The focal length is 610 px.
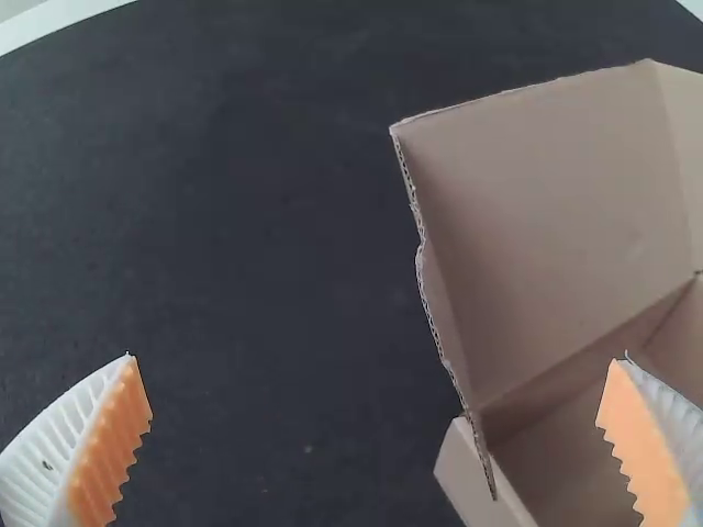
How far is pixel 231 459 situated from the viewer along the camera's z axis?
332 millimetres

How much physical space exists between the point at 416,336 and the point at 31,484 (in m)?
0.32

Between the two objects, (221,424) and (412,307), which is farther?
(412,307)

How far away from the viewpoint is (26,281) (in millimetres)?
398

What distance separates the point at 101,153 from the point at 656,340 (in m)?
0.47

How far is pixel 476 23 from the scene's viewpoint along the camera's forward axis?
62.5 cm

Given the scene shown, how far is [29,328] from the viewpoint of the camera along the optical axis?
374 mm

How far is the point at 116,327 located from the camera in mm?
379

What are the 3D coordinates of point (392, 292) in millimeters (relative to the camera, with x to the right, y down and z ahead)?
(9, 12, 406)

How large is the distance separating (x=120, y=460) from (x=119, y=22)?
2.256 ft

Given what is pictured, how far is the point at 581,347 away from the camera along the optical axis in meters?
0.28

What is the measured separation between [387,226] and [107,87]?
0.35m

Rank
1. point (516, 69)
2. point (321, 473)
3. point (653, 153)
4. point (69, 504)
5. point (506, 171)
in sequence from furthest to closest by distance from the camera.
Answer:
point (516, 69)
point (321, 473)
point (653, 153)
point (506, 171)
point (69, 504)

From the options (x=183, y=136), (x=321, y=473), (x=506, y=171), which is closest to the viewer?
(x=506, y=171)

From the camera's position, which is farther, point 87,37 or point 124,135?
point 87,37

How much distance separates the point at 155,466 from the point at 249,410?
71mm

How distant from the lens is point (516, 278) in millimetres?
259

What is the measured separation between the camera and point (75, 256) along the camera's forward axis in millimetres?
413

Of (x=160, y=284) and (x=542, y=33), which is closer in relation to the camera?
(x=160, y=284)

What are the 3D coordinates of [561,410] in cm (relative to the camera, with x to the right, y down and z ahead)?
(11.4, 8.4, 35.5)

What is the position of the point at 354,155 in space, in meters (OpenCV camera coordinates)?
(-0.020, -0.096, 0.482)

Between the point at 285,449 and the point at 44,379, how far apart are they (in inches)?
7.03

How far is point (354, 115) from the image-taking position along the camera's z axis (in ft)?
1.69
